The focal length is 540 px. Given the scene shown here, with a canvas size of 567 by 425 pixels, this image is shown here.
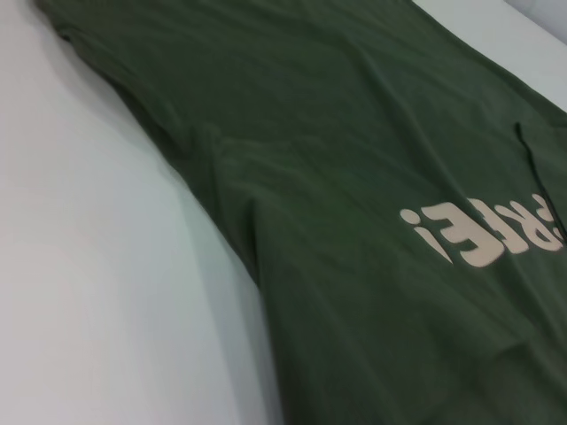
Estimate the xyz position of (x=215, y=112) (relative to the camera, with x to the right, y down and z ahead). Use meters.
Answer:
(-0.041, -0.070, 0.362)

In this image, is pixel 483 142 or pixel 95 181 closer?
pixel 95 181

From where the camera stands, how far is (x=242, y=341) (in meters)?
0.24

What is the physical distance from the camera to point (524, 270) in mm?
348

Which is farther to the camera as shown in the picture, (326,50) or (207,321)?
(326,50)

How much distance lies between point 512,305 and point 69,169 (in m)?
0.26

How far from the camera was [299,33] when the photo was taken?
1.725ft

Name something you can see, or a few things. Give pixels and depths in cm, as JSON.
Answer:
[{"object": "shirt", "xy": [354, 177], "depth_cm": 36.3}]

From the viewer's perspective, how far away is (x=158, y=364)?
8.64 inches

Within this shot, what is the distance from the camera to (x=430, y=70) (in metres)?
0.57

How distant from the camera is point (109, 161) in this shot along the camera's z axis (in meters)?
0.30

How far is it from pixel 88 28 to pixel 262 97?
134mm

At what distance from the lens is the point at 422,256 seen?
32.0cm

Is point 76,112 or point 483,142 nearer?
point 76,112

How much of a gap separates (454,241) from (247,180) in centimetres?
13.8

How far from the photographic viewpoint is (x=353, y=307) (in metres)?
0.27

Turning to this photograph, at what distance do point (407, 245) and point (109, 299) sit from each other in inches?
6.91

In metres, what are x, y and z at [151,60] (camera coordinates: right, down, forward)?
(-0.090, -0.111, 0.388)
